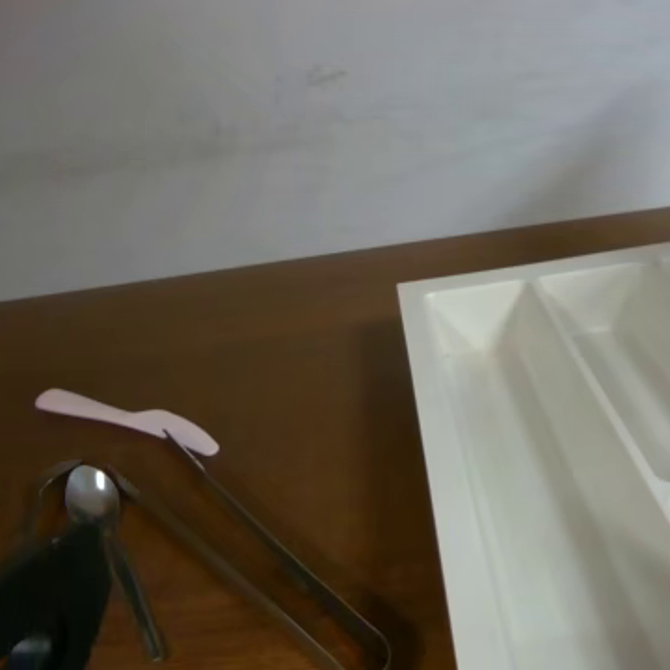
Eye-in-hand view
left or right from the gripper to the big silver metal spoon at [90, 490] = left
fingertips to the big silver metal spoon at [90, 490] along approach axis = 198 mm
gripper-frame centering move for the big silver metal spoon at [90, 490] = left 175 mm, down 158 mm
